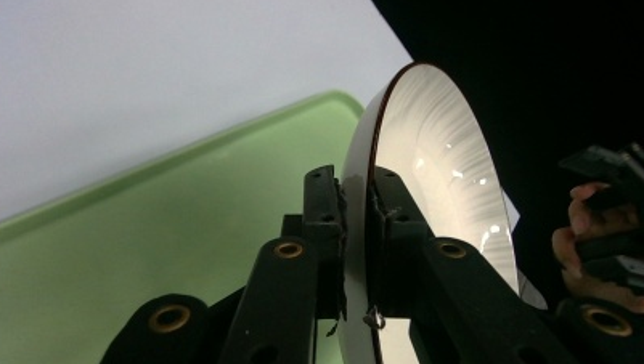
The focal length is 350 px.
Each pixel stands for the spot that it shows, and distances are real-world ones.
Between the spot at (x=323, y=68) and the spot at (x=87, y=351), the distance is 34 cm.
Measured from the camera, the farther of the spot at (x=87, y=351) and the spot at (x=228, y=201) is the spot at (x=228, y=201).
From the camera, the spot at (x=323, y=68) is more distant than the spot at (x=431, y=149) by 20 cm.
